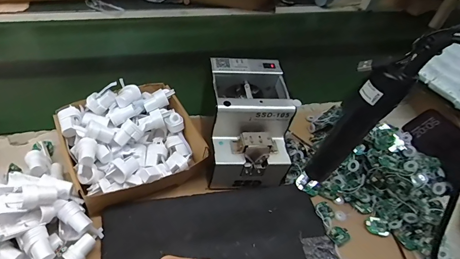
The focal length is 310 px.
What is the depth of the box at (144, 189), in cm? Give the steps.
Opposite edges: (65, 169), (193, 121)
Physical size ≈ 23.3 cm
Apparent size = √((193 - 65)² + (169 - 121)²) = 137 px
Depth = focal length · physical size / apparent size = 310 · 23.3 / 137 = 52.7 cm
